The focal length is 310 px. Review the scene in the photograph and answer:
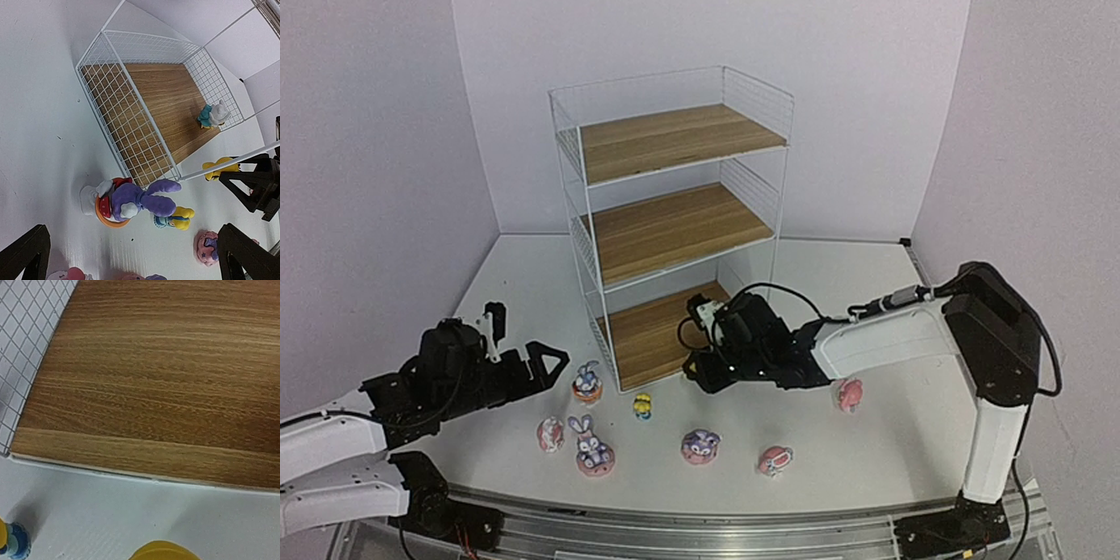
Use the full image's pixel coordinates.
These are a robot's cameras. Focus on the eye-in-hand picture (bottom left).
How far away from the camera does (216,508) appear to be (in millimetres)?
166

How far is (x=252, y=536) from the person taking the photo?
154 millimetres

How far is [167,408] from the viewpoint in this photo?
18.7cm

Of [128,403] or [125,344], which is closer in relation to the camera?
[128,403]

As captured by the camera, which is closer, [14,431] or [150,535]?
[150,535]

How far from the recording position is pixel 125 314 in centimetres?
23.1

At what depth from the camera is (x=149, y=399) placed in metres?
0.192

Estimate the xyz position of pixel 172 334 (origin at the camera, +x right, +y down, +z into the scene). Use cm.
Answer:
(2.2, -5.9, 21.0)

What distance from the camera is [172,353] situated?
203mm

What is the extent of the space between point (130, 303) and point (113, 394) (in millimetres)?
84

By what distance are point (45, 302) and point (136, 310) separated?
10.9cm

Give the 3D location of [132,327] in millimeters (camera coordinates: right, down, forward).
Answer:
(-6, -68, 223)

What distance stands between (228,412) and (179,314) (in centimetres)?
8.7

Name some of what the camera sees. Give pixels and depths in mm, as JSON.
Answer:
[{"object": "shelf", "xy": [226, 356], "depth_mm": 192}]

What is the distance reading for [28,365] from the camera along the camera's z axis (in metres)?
0.253

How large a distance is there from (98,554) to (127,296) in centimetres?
19.2

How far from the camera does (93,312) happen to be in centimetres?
24.2

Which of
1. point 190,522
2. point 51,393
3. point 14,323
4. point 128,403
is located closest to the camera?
point 190,522
